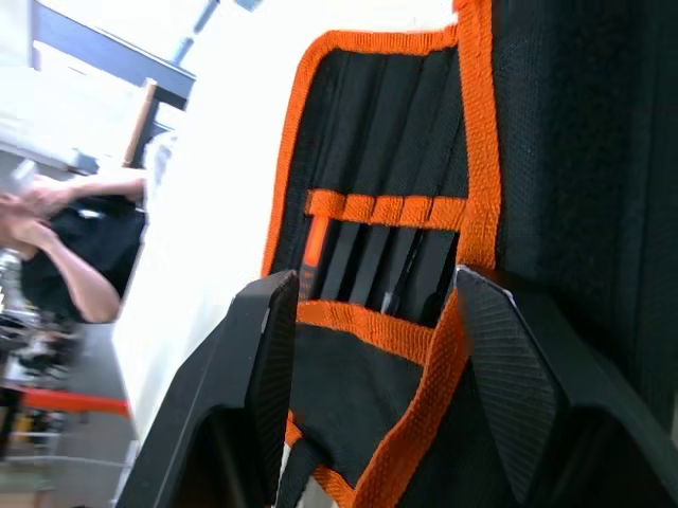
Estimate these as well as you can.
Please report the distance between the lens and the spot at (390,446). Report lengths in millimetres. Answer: 101
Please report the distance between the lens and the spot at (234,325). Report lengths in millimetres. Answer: 71
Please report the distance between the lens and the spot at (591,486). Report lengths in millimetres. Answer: 58
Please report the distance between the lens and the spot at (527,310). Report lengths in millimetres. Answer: 68
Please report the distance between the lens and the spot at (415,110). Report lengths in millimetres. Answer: 132
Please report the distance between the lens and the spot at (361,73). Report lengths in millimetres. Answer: 158
